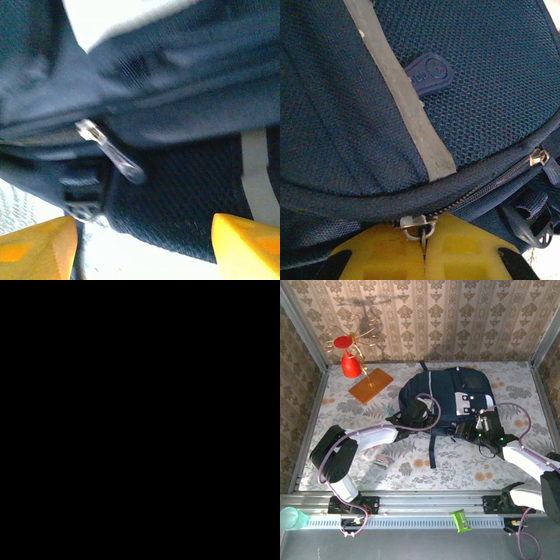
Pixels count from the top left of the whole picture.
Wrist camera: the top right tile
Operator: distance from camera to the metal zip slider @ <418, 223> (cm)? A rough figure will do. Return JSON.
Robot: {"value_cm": 7}
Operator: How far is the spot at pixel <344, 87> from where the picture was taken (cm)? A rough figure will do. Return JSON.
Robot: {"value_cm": 7}
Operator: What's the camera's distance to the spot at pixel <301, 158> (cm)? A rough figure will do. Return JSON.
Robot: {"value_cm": 6}
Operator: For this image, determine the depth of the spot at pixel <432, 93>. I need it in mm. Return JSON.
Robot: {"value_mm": 78}
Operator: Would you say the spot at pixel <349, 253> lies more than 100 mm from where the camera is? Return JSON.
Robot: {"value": false}
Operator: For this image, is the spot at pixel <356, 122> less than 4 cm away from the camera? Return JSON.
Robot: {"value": false}
